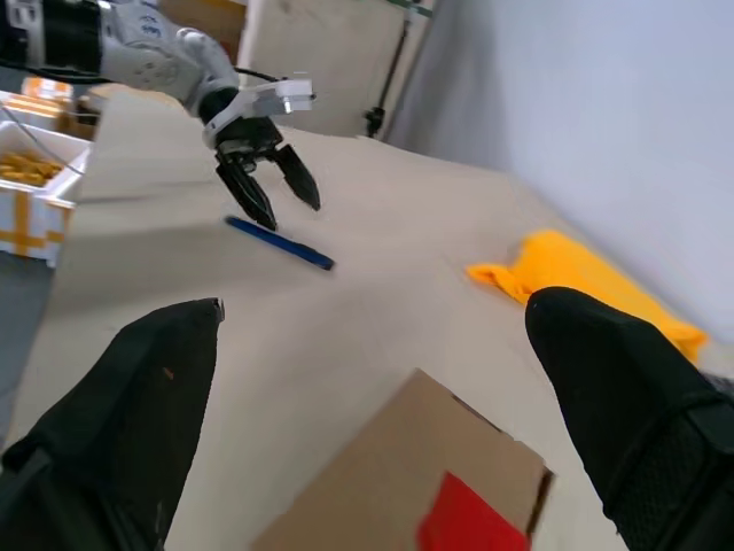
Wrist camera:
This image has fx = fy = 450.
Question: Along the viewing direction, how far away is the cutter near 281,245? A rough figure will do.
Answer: Roughly 47 centimetres from the viewpoint.

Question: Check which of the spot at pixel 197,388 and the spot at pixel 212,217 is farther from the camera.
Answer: The more distant is the spot at pixel 212,217.

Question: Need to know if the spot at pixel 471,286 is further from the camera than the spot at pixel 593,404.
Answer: Yes.

